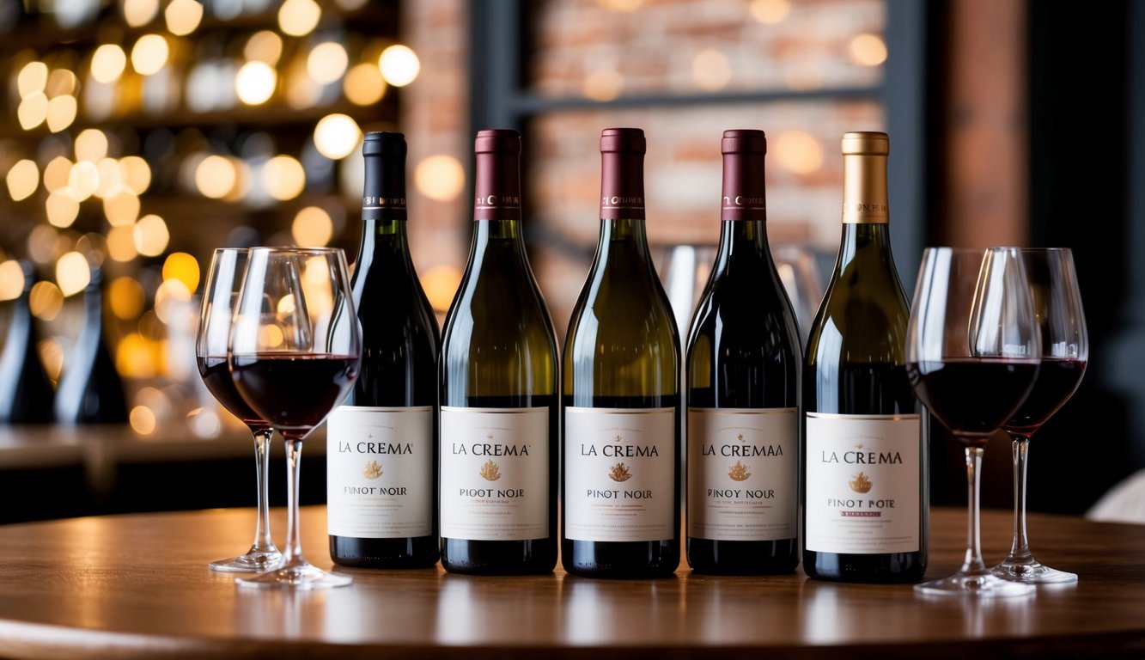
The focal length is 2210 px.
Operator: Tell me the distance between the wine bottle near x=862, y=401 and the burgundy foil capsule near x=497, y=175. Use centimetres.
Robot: They're about 29.1 centimetres apart.
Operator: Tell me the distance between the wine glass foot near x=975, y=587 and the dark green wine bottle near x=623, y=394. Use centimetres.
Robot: They're about 29.1 centimetres apart.
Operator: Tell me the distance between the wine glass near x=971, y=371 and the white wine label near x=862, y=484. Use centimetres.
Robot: They're about 11.0 centimetres apart.
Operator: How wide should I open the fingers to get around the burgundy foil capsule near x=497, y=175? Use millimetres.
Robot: Just about 30 millimetres.
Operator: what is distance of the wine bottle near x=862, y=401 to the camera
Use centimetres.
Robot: About 149.5 centimetres.
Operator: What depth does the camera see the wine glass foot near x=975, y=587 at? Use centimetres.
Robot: Roughly 141.9 centimetres.
